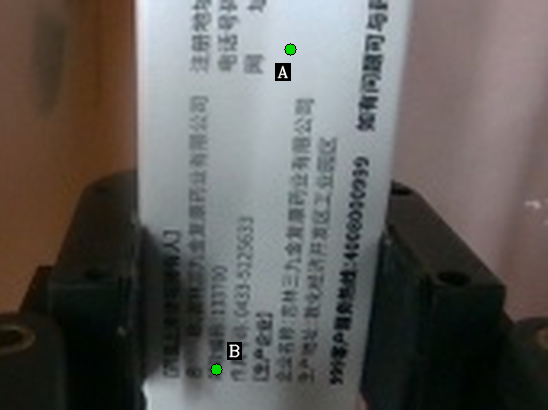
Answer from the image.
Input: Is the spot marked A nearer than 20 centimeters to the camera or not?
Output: yes
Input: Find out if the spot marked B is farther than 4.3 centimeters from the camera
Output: yes
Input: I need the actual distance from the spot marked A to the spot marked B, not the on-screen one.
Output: 4.4 centimeters
